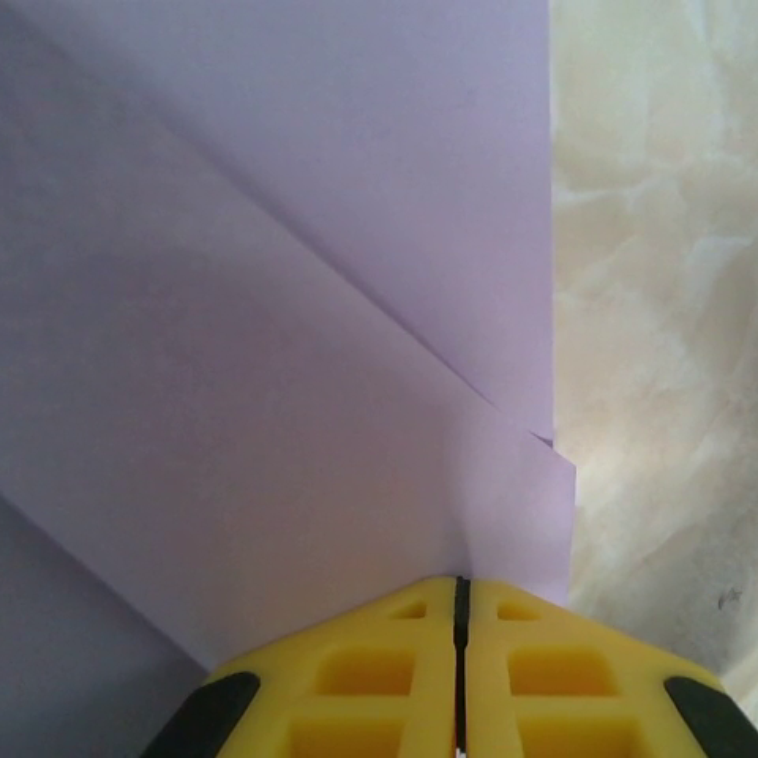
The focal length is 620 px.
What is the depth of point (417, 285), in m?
0.073
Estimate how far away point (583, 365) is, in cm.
9.7
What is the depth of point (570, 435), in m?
0.101
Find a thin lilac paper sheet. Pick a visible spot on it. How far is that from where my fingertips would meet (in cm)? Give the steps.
Where the fingertips would meet: at (462, 611), depth ≈ 9.4 cm
Thin lilac paper sheet: at (188, 401), depth ≈ 6.0 cm
Ahead = object depth − fingertip depth = 6.0 − 9.4 = -3.4 cm
Right of the fingertips ≈ -2.7 cm
Down from the fingertips ≈ -3.3 cm
Distance = √(ahead² + right² + down²) = √((-3.4)² + (-2.7)² + (-3.3)²) = 5.5 cm
